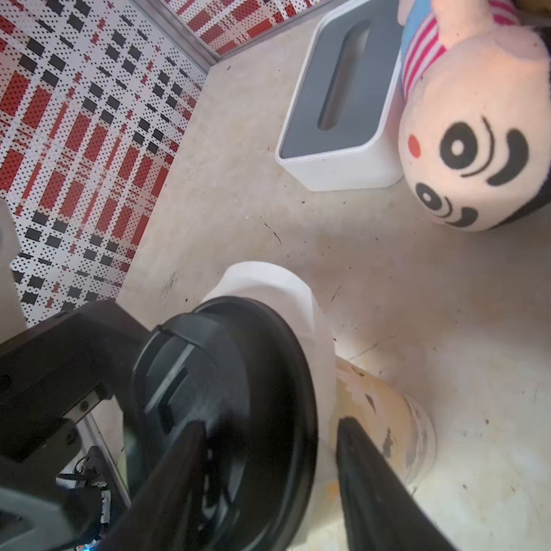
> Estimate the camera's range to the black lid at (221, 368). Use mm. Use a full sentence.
The camera depth at the black lid at (221, 368) is 100 mm.
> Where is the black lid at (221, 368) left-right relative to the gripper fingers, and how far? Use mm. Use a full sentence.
Relative to the jaws, the side-to-side position of the black lid at (221, 368) is 16 mm to the left.
